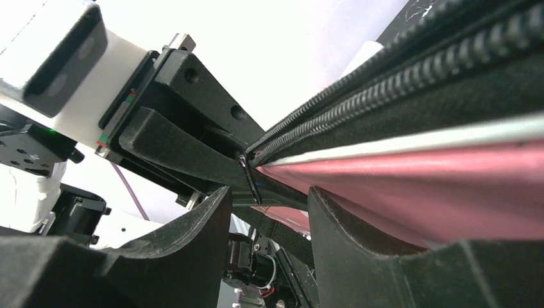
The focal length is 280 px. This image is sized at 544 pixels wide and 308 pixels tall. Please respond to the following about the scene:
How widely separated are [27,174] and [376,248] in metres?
0.299

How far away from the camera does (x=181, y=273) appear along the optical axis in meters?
0.066

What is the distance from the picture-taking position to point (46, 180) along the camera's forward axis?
0.865 ft

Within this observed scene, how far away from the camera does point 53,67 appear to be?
0.094 meters

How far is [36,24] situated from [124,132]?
5.1 centimetres

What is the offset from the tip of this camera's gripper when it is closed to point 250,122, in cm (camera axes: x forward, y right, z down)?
(1.2, -1.1, -4.0)

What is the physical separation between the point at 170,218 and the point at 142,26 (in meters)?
0.499

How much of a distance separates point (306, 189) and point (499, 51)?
11.2 cm

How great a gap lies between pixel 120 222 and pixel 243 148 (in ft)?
1.217

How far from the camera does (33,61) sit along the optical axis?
86mm

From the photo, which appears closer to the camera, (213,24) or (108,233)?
(108,233)

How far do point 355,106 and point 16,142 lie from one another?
247 mm

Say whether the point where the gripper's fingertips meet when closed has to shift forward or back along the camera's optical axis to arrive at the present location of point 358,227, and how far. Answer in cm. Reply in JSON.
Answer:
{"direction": "back", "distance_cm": 6.1}

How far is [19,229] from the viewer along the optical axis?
0.349m

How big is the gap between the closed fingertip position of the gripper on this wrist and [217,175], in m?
0.030

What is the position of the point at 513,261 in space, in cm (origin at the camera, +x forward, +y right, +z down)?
(3.2, 2.8, 1.2)

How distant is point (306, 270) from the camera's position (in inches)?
20.30

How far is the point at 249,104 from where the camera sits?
2.373ft

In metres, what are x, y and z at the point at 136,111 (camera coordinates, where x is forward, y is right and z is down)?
(0.133, -0.065, -0.022)

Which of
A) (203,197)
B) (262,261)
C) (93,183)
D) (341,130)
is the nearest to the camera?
(341,130)

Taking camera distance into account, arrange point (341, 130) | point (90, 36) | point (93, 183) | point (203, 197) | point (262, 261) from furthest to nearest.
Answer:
point (93, 183), point (262, 261), point (203, 197), point (90, 36), point (341, 130)

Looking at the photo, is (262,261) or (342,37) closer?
(262,261)

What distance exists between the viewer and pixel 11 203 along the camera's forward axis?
305 millimetres

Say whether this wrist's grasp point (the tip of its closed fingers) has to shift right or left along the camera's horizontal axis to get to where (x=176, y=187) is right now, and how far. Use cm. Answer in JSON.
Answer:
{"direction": "left", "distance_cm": 6.3}

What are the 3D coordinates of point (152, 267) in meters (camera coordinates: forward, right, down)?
(0.051, -0.022, 0.020)

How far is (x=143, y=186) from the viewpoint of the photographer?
72.5cm
